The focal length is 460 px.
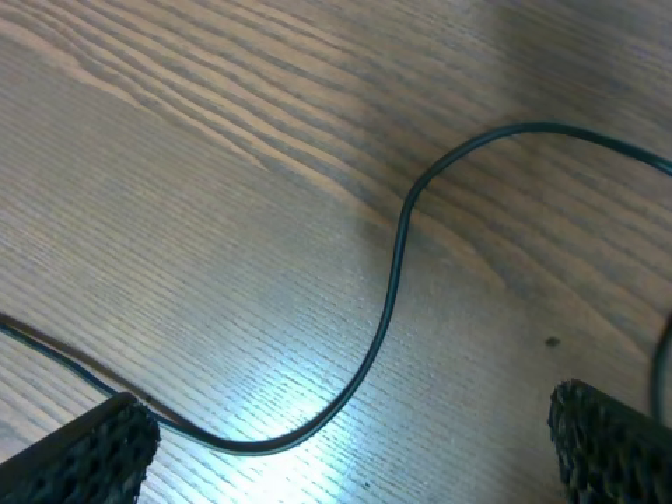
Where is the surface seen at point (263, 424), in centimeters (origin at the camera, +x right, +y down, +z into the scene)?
(-3.6, 8.8, 23.0)

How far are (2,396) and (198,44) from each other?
0.220 metres

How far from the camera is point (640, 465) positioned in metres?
0.066

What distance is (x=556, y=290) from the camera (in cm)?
21.7

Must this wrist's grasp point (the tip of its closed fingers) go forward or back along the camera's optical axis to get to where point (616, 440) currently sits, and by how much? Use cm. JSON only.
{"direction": "back", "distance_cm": 2.4}

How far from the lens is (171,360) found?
0.238 m

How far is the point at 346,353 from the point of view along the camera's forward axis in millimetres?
227

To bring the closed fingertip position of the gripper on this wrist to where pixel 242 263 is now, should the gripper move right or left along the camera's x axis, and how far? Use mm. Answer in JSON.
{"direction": "left", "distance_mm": 49}

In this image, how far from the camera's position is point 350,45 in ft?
0.774

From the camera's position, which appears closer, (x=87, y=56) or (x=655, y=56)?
(x=655, y=56)

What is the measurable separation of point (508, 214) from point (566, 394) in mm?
147

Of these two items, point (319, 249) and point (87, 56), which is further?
point (87, 56)

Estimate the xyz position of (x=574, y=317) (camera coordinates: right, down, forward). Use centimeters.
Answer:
(11.5, 3.1, 21.5)

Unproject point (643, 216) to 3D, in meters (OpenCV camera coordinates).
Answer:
(0.148, -0.017, 0.213)

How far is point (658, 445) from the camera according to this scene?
0.063 meters

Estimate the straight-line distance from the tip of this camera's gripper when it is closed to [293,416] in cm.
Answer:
14.4

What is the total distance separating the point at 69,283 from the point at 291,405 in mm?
138

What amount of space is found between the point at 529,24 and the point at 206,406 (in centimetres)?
25.4

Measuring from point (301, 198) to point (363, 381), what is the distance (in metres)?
0.097

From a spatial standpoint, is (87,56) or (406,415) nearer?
(406,415)

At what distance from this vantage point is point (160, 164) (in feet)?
0.804

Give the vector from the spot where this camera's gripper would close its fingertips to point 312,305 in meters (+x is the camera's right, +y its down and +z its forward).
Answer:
(-0.013, -0.007, 0.135)

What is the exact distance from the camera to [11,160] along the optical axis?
25.7 centimetres

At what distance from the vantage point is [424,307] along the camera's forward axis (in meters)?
0.224

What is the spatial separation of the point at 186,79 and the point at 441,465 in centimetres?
23.9
